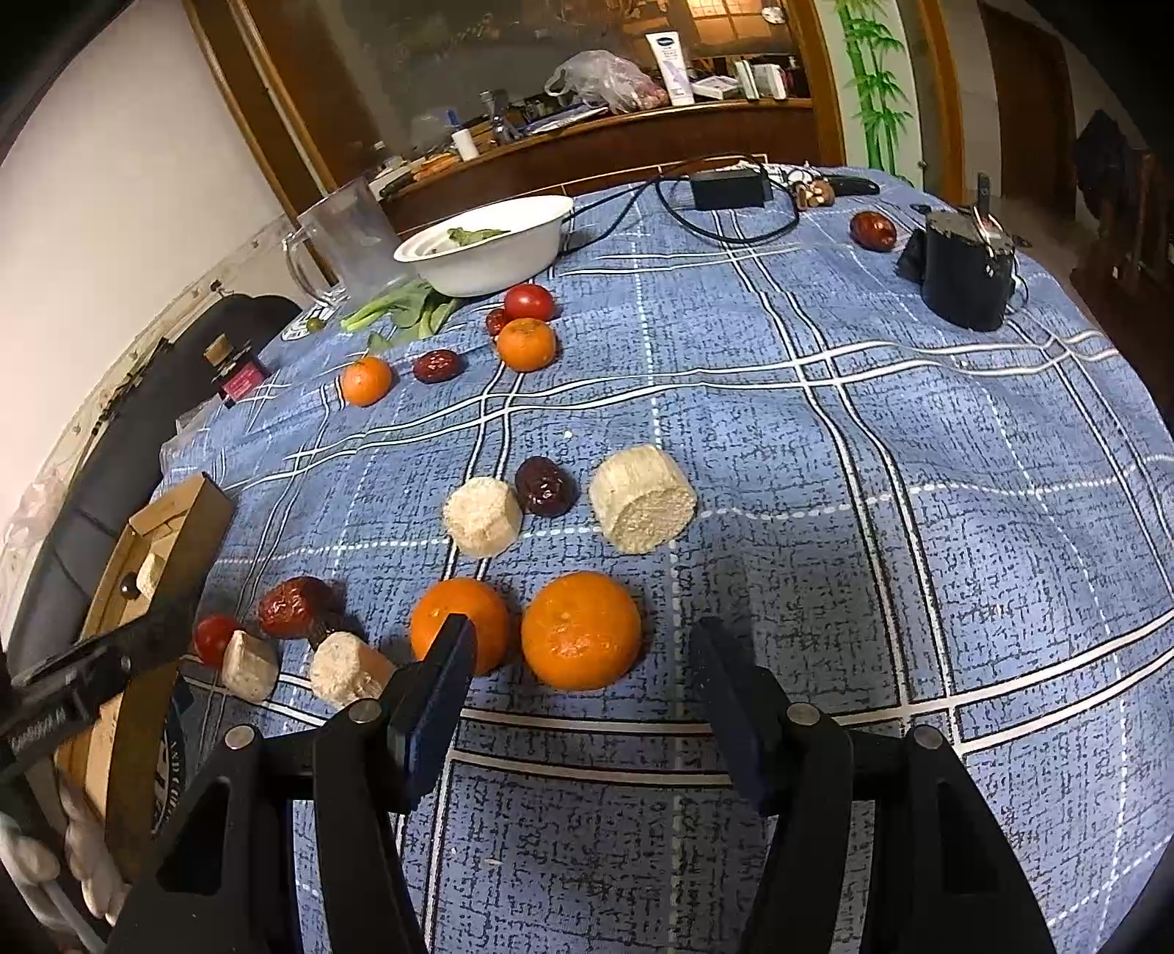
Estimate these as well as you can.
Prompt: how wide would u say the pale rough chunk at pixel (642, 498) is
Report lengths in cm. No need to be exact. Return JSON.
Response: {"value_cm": 3}

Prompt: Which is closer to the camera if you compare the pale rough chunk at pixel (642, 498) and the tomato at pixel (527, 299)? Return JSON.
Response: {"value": "pale rough chunk"}

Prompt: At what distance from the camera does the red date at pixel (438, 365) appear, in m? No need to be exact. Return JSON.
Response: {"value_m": 0.26}

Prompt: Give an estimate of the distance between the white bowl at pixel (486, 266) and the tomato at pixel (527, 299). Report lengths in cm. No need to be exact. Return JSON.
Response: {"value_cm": 7}

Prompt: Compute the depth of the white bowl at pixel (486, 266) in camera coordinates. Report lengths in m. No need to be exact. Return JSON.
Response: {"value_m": 0.29}

